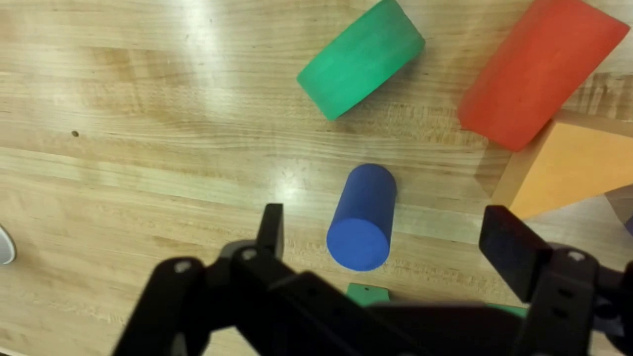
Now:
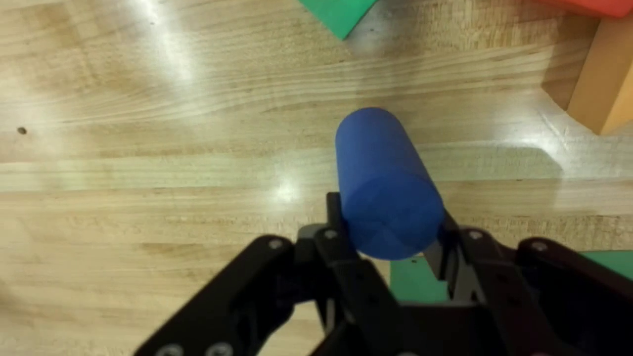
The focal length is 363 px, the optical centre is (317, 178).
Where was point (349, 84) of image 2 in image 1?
[332, 148]
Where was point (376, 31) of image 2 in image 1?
[357, 115]
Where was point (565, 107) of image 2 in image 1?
[490, 195]
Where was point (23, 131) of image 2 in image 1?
[76, 134]
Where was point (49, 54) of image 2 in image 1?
[108, 83]
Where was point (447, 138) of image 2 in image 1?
[401, 201]
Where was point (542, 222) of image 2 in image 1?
[468, 276]
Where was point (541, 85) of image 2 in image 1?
[474, 176]
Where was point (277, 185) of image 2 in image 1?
hidden
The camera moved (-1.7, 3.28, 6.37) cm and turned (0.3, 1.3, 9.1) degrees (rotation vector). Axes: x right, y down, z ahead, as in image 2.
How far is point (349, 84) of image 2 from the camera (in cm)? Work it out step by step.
Match in image 1: (332, 148)
Lens distortion: small
Corrected for the turn = (332, 148) rotated by (-0.3, -1.3, -9.1) degrees = (319, 149)
Disparity in y = 149 - 84 = 65 px
Pixels from centre = 149 - 178 = -29 px
Depth = (focal length · move down - pixels from centre · move ahead) / disparity = (363 · 3.28 - (-29) · 6.37) / 65 = (1190.64 - (-184.73)) / 65 = 1375.37 / 65 = 21.2 cm
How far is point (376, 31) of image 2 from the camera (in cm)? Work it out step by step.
Match in image 1: (357, 115)
Lens distortion: small
Corrected for the turn = (357, 115) rotated by (-0.3, -1.3, -9.1) degrees = (338, 112)
Disparity in y = 112 - 31 = 81 px
Pixels from centre = 112 - 178 = -66 px
Depth = (focal length · move down - pixels from centre · move ahead) / disparity = (363 · 3.28 - (-66) · 6.37) / 81 = (1190.64 - (-420.42)) / 81 = 1611.06 / 81 = 19.9 cm
